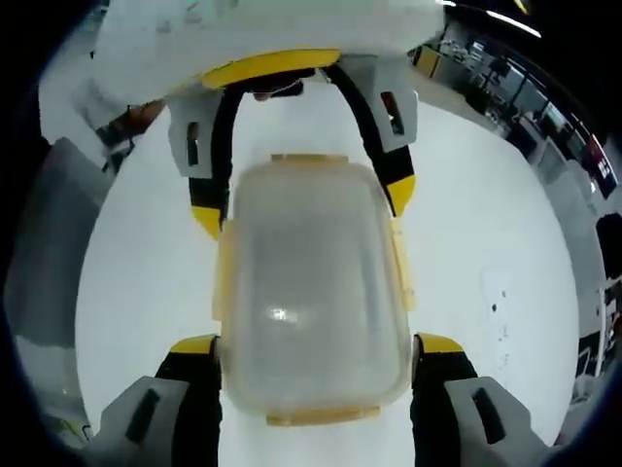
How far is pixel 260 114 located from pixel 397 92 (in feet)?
1.008

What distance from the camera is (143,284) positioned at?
166 mm

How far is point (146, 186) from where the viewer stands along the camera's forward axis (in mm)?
222

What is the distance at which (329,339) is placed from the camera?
128 millimetres

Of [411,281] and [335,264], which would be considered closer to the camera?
[335,264]

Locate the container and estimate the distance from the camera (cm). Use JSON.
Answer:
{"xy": [311, 292], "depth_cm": 13.8}

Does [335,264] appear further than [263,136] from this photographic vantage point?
No

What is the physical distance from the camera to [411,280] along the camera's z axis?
195 millimetres

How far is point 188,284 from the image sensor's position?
17.4 cm

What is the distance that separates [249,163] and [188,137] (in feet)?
0.588

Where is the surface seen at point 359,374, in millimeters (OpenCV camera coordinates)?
(31, 92, 117)

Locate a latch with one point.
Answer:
[401,272]

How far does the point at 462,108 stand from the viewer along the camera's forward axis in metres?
2.296

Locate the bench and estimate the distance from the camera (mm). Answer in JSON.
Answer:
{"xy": [477, 242], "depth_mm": 226}

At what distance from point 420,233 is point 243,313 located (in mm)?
205

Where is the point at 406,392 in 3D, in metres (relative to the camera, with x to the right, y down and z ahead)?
(0.089, 0.147, 0.143)

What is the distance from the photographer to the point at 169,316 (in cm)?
15.8

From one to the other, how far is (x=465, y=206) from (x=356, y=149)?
0.190 meters

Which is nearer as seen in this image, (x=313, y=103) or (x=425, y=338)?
(x=425, y=338)

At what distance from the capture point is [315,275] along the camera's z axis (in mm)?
142
